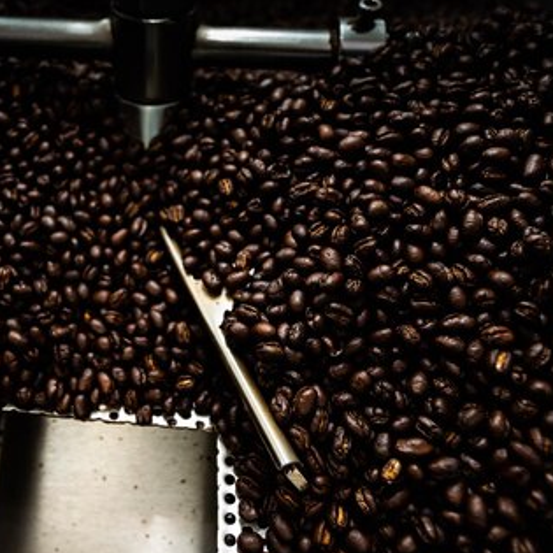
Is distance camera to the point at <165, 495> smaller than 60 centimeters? yes
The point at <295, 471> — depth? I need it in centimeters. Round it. ~27 centimeters
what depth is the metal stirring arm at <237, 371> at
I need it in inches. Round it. ~12 inches
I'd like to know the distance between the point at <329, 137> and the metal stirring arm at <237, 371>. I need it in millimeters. ~117 millimeters
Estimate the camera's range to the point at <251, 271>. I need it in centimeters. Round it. ~32 centimeters
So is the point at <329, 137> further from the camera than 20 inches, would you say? no
